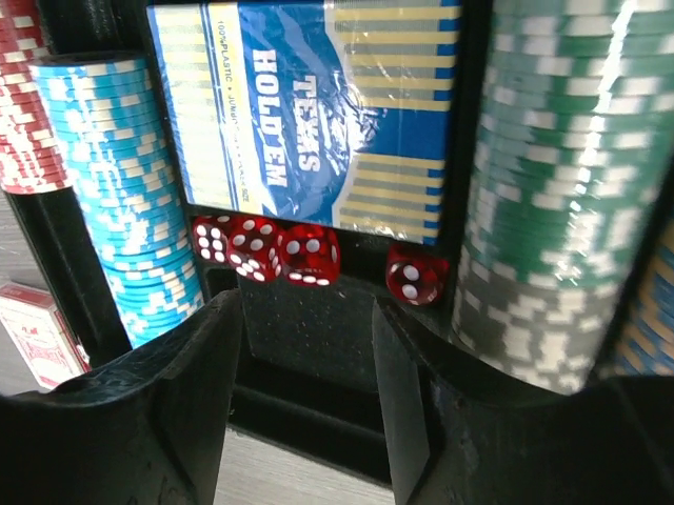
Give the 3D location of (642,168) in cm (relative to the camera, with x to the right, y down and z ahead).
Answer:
(6.0, -1.7, 9.2)

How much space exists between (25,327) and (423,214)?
303 mm

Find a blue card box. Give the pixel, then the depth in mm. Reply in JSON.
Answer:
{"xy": [306, 106], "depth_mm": 128}

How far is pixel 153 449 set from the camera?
6.6 centimetres

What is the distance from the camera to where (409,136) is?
12.1cm

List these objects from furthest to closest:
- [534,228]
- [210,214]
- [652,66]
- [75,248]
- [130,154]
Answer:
[75,248]
[210,214]
[130,154]
[534,228]
[652,66]

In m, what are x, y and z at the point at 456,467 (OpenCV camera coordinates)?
(0.016, 0.029, 0.063)

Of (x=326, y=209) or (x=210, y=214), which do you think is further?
(x=210, y=214)

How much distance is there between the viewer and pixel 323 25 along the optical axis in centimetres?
11.5

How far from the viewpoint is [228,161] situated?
14.8 centimetres

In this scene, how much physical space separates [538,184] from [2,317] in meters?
0.356

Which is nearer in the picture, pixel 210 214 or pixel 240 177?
pixel 240 177

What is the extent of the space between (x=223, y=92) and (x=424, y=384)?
0.104 m

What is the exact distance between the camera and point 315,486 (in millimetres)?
293

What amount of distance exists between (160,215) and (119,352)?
13.0cm

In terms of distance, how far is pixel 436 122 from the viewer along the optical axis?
0.117 metres

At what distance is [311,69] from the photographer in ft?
0.401

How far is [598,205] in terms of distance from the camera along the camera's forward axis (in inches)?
3.76
